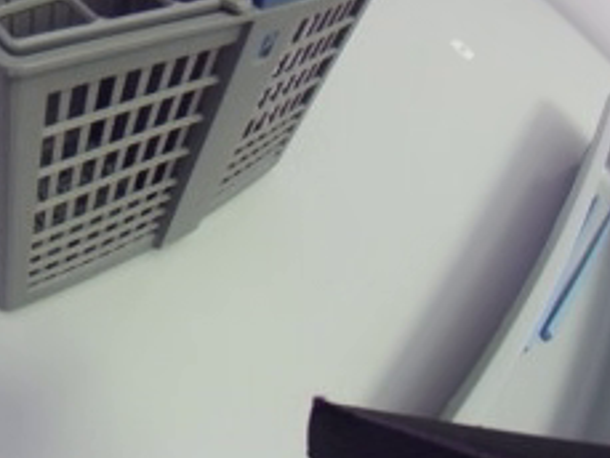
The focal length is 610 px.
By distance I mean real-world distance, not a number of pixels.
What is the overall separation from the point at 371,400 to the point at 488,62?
0.31 m

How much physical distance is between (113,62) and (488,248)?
244 millimetres

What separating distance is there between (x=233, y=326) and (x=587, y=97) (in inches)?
16.83

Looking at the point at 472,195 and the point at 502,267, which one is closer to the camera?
the point at 502,267

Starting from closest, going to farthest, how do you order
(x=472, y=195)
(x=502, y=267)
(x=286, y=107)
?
(x=286, y=107) < (x=502, y=267) < (x=472, y=195)

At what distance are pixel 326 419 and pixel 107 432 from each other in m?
0.11

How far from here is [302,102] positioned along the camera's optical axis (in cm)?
24.2

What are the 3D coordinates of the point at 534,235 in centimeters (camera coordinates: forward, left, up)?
(34.3, -13.8, -0.2)

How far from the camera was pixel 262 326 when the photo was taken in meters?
0.23

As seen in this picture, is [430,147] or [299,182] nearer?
[299,182]

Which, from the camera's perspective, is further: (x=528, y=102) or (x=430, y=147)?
(x=528, y=102)

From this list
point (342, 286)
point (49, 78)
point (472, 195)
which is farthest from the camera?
point (472, 195)

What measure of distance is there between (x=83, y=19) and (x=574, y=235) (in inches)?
9.43

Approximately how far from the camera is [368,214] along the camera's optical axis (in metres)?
0.29

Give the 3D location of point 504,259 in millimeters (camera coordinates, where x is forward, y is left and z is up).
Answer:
(318, -110, -15)

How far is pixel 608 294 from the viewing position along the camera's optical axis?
34.5 cm

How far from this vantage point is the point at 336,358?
239mm

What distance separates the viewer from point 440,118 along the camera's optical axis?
1.202ft

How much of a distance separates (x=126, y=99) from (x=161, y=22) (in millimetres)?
25

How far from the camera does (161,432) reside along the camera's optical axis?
0.630 ft

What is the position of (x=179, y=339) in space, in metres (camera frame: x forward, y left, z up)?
(0.214, 0.045, -0.040)

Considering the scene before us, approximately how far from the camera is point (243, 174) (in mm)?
243

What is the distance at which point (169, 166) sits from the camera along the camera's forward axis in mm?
182
